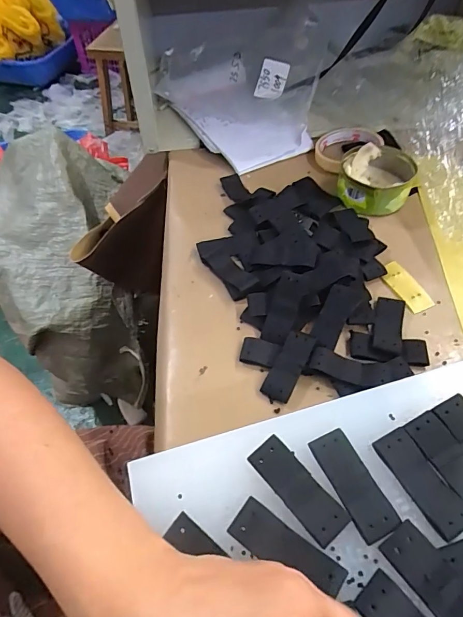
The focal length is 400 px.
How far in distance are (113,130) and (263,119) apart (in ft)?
4.93

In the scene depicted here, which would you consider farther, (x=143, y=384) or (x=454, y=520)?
(x=143, y=384)

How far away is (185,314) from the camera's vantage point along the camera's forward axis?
1.286ft

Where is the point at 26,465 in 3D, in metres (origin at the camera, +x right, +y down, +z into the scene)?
(-0.111, 0.085, 0.217)

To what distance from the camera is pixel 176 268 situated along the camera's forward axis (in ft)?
1.41

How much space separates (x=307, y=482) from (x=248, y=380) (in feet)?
0.35

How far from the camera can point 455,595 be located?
0.704ft

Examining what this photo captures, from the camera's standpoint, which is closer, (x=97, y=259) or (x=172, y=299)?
(x=172, y=299)

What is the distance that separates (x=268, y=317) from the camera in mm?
370

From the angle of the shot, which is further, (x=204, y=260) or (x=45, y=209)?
(x=45, y=209)

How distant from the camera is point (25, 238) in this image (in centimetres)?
87.4

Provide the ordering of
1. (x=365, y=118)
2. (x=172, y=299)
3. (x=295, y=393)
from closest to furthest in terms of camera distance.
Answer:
(x=295, y=393) < (x=172, y=299) < (x=365, y=118)

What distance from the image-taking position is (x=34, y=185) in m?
0.92

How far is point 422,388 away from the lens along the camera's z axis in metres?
0.30

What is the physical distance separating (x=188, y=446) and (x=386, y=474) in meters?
0.13

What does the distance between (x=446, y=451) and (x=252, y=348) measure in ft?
0.54

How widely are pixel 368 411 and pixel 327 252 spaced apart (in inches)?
7.30

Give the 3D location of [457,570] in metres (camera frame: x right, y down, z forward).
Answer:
(0.127, 0.147, 0.223)

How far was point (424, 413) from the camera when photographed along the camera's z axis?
0.28 meters

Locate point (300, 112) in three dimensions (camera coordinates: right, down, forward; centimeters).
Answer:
(10.2, -29.1, 59.2)

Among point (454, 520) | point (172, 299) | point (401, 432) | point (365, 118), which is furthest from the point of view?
point (365, 118)

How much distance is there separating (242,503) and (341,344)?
16.9 centimetres

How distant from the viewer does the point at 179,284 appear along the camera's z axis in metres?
0.41
